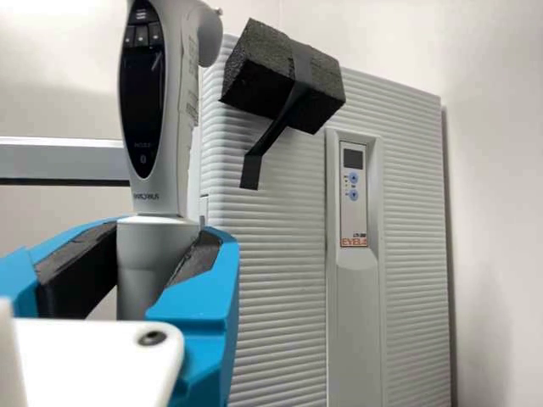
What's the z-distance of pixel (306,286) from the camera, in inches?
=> Estimated at 14.6 inches.
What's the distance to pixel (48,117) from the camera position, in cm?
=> 102.7 centimeters or so.
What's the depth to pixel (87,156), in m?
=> Its depth is about 0.392 meters.
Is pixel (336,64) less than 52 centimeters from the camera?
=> yes
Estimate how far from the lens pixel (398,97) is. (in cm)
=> Roughly 45.8 centimeters from the viewpoint.
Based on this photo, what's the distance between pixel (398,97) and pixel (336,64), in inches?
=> About 5.5 inches, straight-line.
